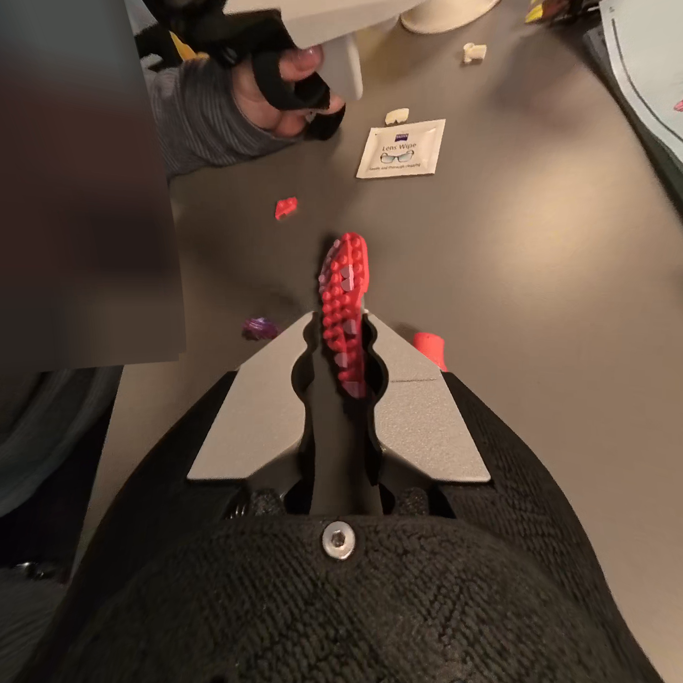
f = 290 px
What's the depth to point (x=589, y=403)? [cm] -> Close to 12.0 centimeters.
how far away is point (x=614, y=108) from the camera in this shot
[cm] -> Its depth is about 16.6 centimeters.
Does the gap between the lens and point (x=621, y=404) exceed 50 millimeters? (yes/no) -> Yes.
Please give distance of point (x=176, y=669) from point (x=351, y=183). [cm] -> I'd say 23.8 centimeters.
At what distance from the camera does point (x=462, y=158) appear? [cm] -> The camera is 18.8 centimeters from point (x=462, y=158).
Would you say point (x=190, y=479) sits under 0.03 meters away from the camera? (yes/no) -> No.
